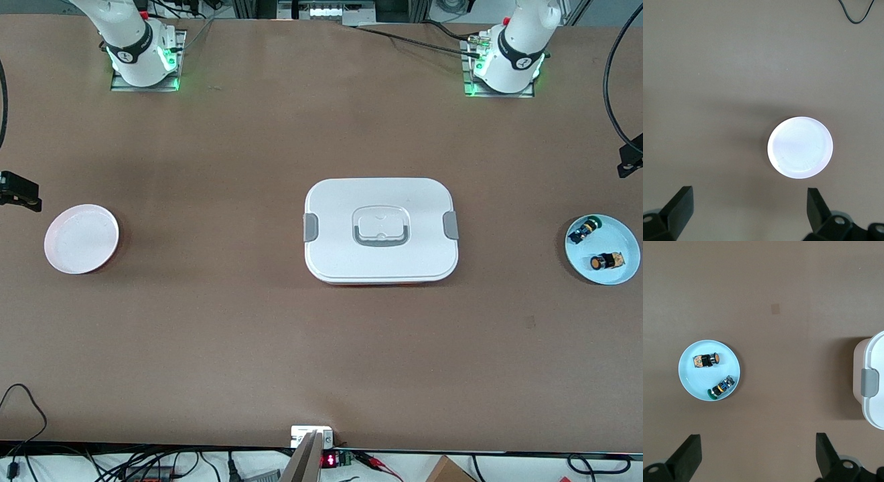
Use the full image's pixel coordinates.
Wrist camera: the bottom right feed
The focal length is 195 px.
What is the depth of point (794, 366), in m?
0.586
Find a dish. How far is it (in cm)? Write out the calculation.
Pixel: (692, 379)
Opposite edges: (678, 370), (740, 370)
Size in the image = 740 − 678 = 62 px
Real size ≈ 18.6 cm
Depth = focal length × real size / size in the image = 195 × 18.6 / 62 = 58.5 cm
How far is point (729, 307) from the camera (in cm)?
56.7
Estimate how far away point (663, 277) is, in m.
0.559
